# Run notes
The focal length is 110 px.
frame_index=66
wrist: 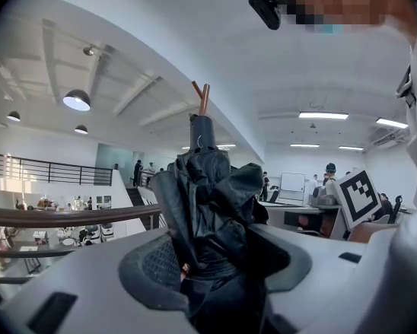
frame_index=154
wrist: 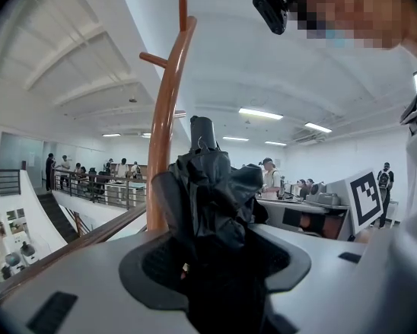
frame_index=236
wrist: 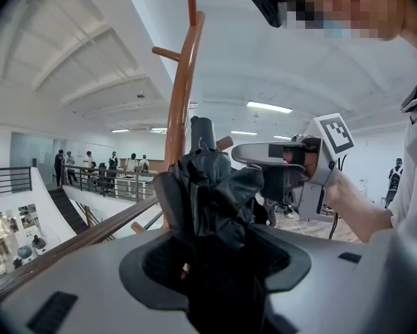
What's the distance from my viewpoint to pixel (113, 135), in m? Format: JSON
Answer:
{"result_m": 4.74}
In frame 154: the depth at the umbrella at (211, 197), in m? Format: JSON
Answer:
{"result_m": 0.09}
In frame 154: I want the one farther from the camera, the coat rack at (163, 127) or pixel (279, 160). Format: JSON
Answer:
{"result": "pixel (279, 160)"}
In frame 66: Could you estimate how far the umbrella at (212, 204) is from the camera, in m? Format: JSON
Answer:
{"result_m": 0.09}
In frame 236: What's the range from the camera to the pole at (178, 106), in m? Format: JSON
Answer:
{"result_m": 0.18}
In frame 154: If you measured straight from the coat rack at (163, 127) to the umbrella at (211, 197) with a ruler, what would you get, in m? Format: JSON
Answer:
{"result_m": 0.13}
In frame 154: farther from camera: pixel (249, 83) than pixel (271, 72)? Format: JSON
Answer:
{"result": true}
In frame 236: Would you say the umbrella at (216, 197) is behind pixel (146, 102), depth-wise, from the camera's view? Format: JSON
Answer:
{"result": false}
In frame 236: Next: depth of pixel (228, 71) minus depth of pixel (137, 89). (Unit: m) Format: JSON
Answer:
{"result_m": -0.38}
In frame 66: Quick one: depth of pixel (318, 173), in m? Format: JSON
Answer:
{"result_m": 4.45}
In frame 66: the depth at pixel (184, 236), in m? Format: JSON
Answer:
{"result_m": 0.08}
